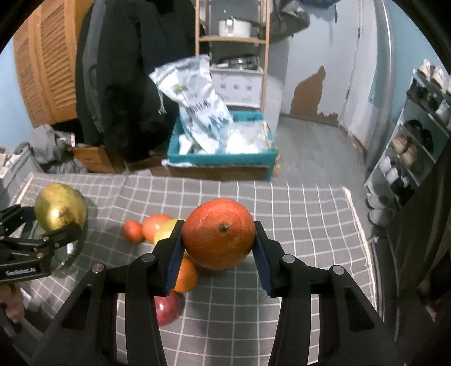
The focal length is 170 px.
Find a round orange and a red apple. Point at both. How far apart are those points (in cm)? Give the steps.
Round orange: at (218, 233), depth ≈ 9.0 cm
Red apple: at (166, 307), depth ≈ 18.8 cm
Difference across the image ≈ 16.2 cm
Depth difference = 18.8 - 9.0 = 9.8 cm
Straight-line distance = √(difference across the image² + depth difference²) = √(16.2² + 9.8²) = 18.9 cm
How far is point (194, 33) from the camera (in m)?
0.584
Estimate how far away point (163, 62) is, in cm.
48.3
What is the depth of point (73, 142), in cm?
80.6
